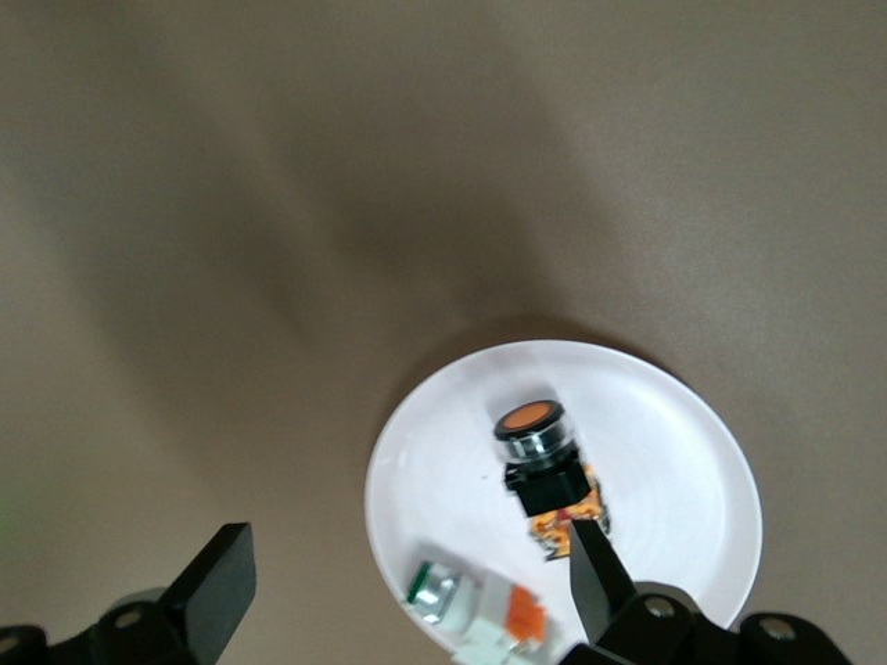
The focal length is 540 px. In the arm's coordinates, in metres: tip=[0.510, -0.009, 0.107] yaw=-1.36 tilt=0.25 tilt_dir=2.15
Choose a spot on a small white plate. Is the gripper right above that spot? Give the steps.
Small white plate: pixel (679, 488)
Going straight down, the gripper lands at: (471, 413)
Offset right in the image ≈ 0.099 m
Offset up in the image ≈ -0.031 m
Image right, in the arm's axes = (cos(yaw), sin(yaw)) = (cos(-1.36), sin(-1.36)) = (0.209, -0.978)
Image up, in the arm's axes = (-sin(yaw), cos(yaw)) = (0.978, 0.209)
Move = offset right · image right + offset up · image up = 0.099 · (0.209, -0.978) + (-0.031) · (0.978, 0.209) = (-0.010, -0.103) m
Goal = tip + move = (0.510, -0.009) + (-0.010, -0.103) = (0.500, -0.112) m
Length of the move = √((-0.010)² + (-0.103)²) = 0.103 m
Lined up (within 0.02 m)? 0.103 ≥ 0.02, so no
